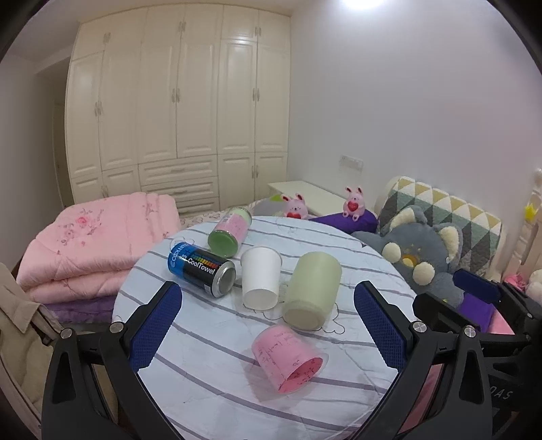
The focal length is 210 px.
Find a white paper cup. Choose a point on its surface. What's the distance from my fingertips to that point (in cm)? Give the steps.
Where the fingertips would meet: pixel (266, 277), depth ~ 13.1 cm
White paper cup: pixel (260, 263), depth ~ 31.8 cm
Forward = object depth - fingertip depth = 31.8 - 13.1 = 18.7 cm
Right of the fingertips ~ -0.9 cm
Down from the fingertips ~ 2.8 cm
Straight-line distance = sqrt(forward**2 + right**2 + down**2) = sqrt(18.7**2 + (-0.9)**2 + 2.8**2) = 18.9 cm
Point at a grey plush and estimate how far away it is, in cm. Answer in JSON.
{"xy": [418, 240], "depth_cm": 68.2}
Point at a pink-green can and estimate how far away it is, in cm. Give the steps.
Location: (230, 231)
Opposite edges: (217, 223), (244, 239)
Apparent size = sqrt((244 - 217)**2 + (239 - 223)**2) = 31 px
Real size ~ 6.5 cm
Depth = focal length * real size / apparent size = 210 * 6.5 / 31 = 44.0 cm
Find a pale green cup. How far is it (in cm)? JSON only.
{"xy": [313, 287], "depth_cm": 26.2}
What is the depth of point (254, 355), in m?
0.205
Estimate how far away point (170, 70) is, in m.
1.389
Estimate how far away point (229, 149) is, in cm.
196.8
